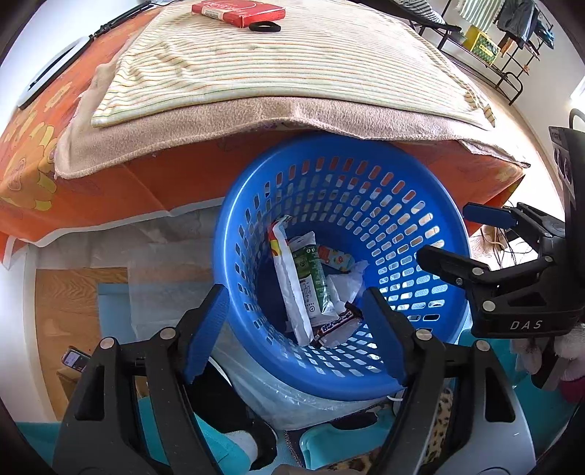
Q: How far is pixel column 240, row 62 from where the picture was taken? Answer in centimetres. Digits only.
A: 15.8
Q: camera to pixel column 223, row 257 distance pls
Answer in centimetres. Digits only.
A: 15.6
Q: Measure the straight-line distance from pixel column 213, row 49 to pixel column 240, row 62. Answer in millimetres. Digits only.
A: 44
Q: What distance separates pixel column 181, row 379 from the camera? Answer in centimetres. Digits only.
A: 5.5
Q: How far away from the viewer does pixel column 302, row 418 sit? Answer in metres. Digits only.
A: 0.302
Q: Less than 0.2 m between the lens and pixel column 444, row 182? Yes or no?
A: no
